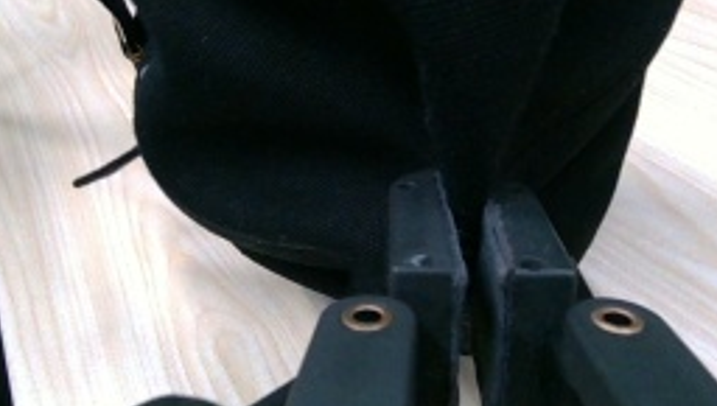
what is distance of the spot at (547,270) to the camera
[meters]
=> around 0.074 meters
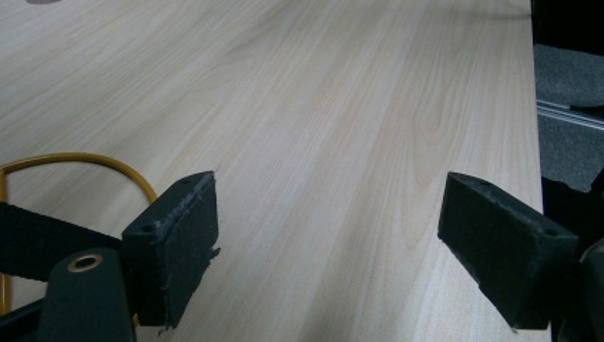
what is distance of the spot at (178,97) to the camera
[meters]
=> around 0.245 meters
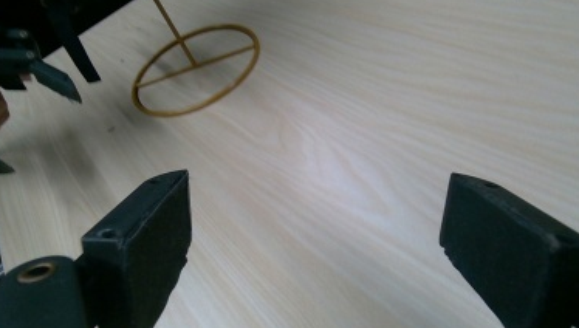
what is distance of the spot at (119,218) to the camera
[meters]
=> around 0.068 meters
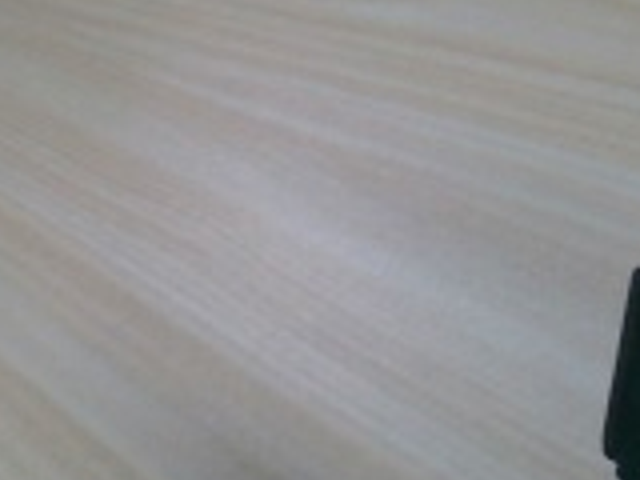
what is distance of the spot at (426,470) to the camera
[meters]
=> around 0.147 meters
